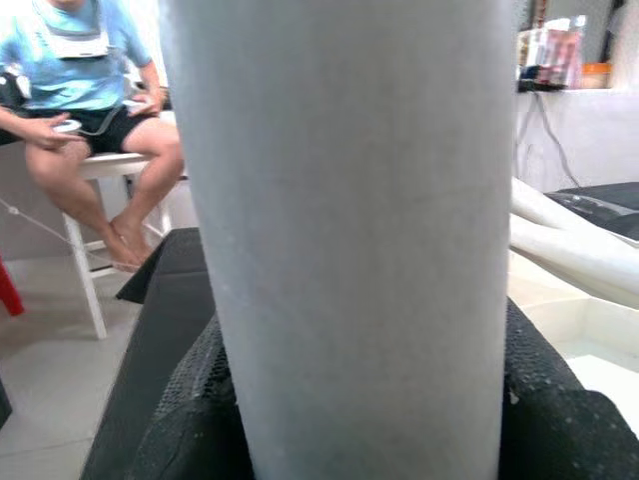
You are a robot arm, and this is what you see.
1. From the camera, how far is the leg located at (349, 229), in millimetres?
53 mm.
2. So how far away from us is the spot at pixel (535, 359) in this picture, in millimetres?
64 mm.
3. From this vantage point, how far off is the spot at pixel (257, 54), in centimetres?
4.8 cm.
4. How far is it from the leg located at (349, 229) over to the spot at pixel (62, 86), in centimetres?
145.0 cm.
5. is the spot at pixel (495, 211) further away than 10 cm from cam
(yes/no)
No.
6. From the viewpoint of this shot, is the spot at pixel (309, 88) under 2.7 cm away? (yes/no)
No.
